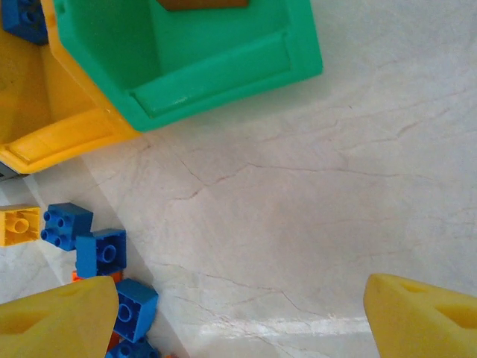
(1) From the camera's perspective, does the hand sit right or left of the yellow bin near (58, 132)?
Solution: Right.
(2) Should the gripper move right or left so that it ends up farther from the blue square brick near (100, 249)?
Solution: Right.
